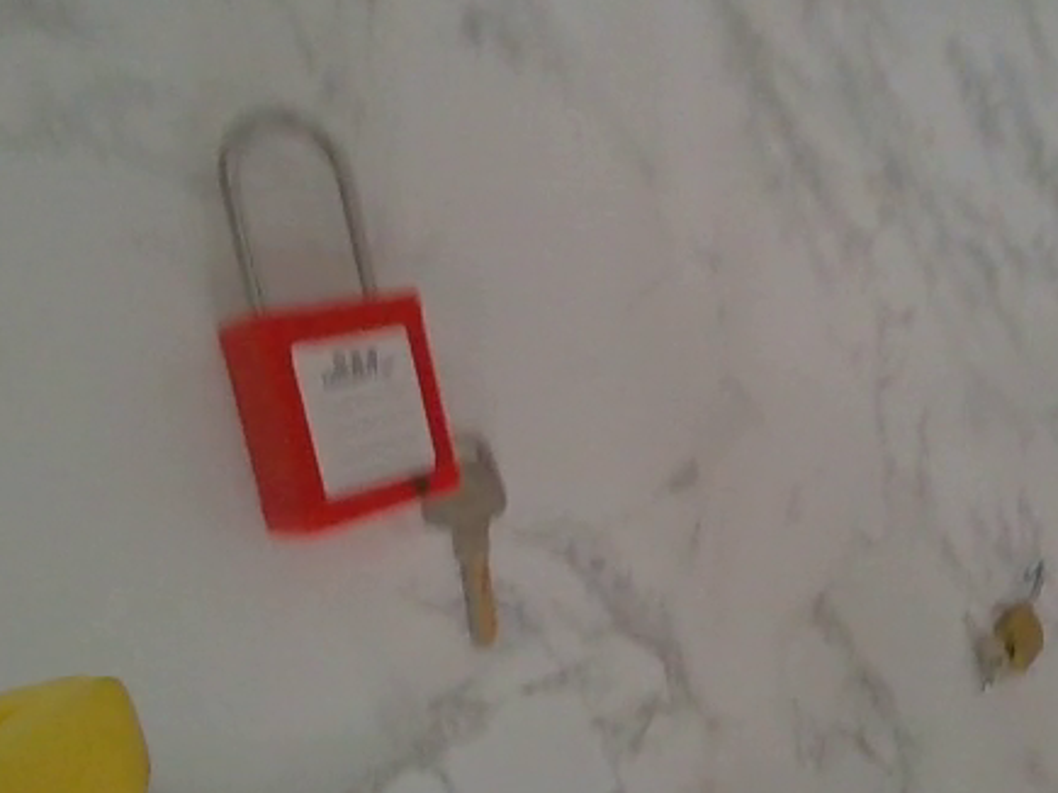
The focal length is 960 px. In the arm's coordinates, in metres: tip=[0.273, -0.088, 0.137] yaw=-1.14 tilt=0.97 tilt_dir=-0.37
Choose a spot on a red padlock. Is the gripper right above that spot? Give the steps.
Red padlock: at (336, 392)
Where the gripper would land: (150, 633)
Offset right in the picture ≈ 0.026 m
Offset up in the picture ≈ 0.047 m
Picture right, in the arm's axes = (cos(yaw), sin(yaw)) = (cos(-1.14), sin(-1.14)) = (0.418, -0.909)
Picture up, in the arm's axes = (-sin(yaw), cos(yaw)) = (0.909, 0.418)
Move = offset right · picture right + offset up · picture up = 0.026 · (0.418, -0.909) + 0.047 · (0.909, 0.418) = (0.054, -0.004) m
Target = tip + move = (0.273, -0.088) + (0.054, -0.004) = (0.327, -0.092) m
Distance to move = √(0.054² + (-0.004)²) = 0.054 m
Lined up (within 0.02 m)? 0.054 ≥ 0.02, so no
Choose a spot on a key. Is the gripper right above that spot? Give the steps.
Key: at (477, 502)
Where the gripper would land: (150, 633)
Offset right in the picture ≈ 0.077 m
Offset up in the picture ≈ 0.027 m
Picture right, in the arm's axes = (cos(yaw), sin(yaw)) = (cos(-1.14), sin(-1.14)) = (0.418, -0.909)
Picture up, in the arm's axes = (-sin(yaw), cos(yaw)) = (0.909, 0.418)
Move = offset right · picture right + offset up · picture up = 0.077 · (0.418, -0.909) + 0.027 · (0.909, 0.418) = (0.057, -0.059) m
Target = tip + move = (0.273, -0.088) + (0.057, -0.059) = (0.330, -0.147) m
Distance to move = √(0.057² + (-0.059)²) = 0.082 m
Lined up (within 0.02 m)? 0.082 ≥ 0.02, so no
